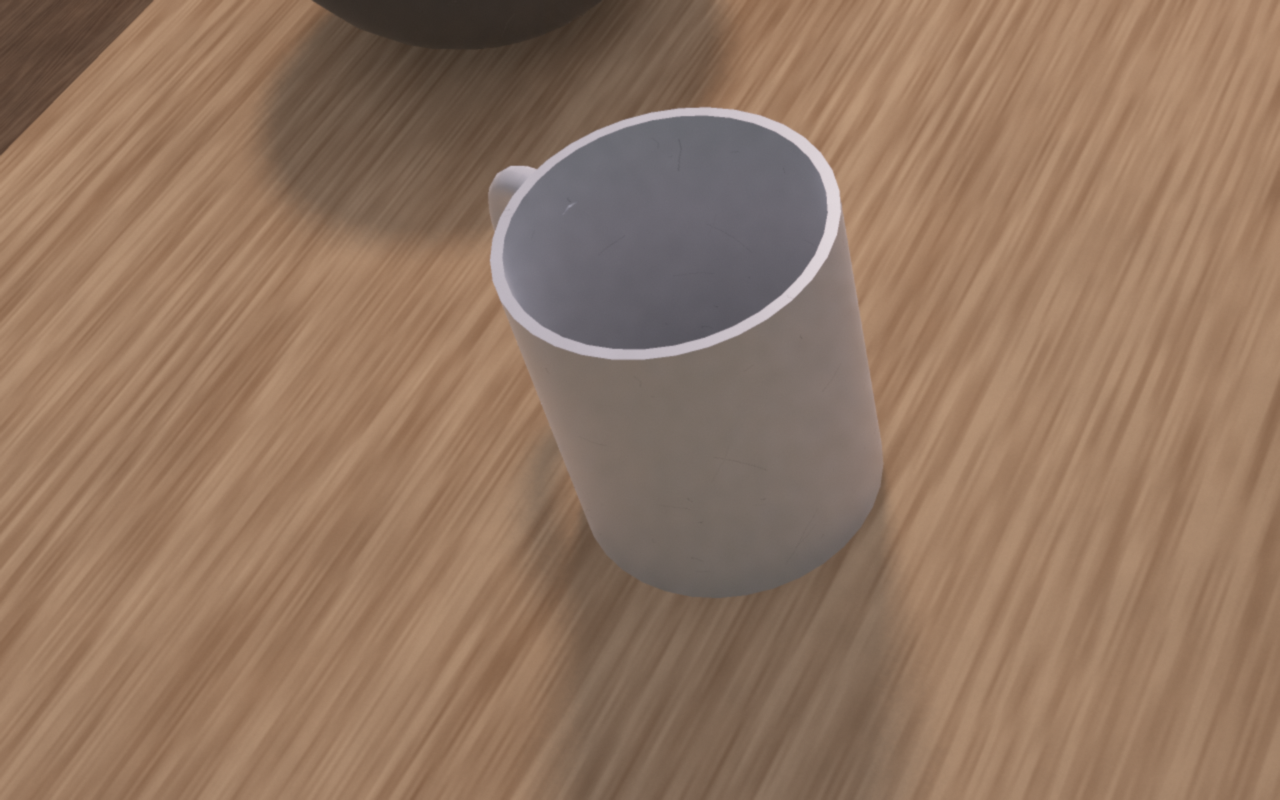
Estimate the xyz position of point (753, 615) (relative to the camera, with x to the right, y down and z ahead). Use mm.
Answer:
(29, 56, 436)

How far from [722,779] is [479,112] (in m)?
0.281

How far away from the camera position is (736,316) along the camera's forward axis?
0.477 meters

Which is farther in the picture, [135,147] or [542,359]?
[135,147]

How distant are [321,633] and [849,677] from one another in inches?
5.74

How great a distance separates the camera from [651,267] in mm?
461

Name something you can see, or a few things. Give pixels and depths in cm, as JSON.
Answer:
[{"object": "mug", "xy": [724, 412], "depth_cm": 38.7}]

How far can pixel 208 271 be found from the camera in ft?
1.877

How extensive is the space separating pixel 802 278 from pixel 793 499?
6.6cm

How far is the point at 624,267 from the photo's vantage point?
0.457 meters

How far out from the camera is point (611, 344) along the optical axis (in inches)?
18.51

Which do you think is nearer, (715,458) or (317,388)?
(715,458)

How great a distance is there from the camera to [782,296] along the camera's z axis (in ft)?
1.232

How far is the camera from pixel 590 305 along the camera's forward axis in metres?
0.456

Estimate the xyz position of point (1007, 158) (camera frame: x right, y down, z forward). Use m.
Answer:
(0.114, -0.075, 0.525)

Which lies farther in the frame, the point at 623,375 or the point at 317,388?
the point at 317,388

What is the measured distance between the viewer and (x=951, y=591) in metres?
0.428

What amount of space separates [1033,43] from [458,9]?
0.190m
